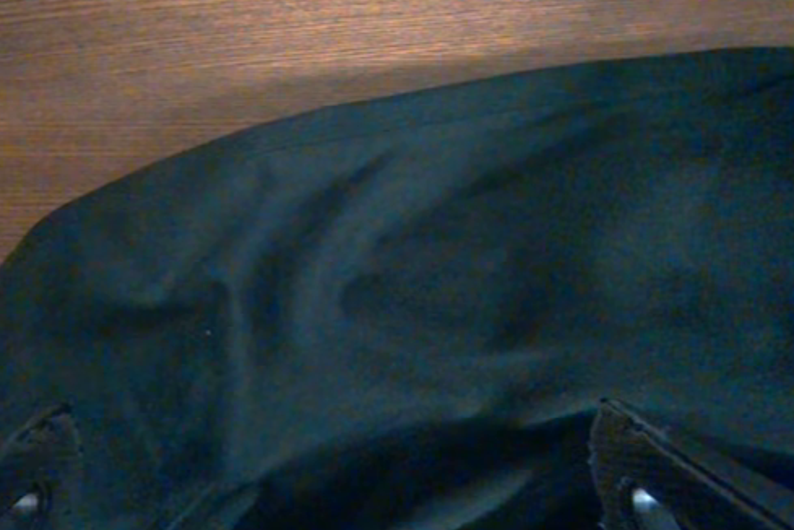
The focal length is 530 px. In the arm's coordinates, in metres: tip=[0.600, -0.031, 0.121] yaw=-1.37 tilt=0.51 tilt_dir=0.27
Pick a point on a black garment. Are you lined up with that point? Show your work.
Black garment: pixel (332, 317)
Going straight down, the gripper lands at: (347, 340)
Error right in the picture ≈ -0.006 m
Error up in the picture ≈ 0.009 m
Picture right, in the arm's axes = (cos(yaw), sin(yaw)) = (cos(-1.37), sin(-1.37)) = (0.199, -0.980)
Picture up, in the arm's axes = (-sin(yaw), cos(yaw)) = (0.980, 0.199)
Move = error right × picture right + error up × picture up = -0.006 × (0.199, -0.980) + 0.009 × (0.980, 0.199) = (0.008, 0.008) m
New position = tip + move = (0.600, -0.031) + (0.008, 0.008) = (0.608, -0.023) m
Distance to move = √(0.008² + 0.008²) = 0.011 m
Lined up (within 0.02 m)? 0.011 < 0.02, so yes
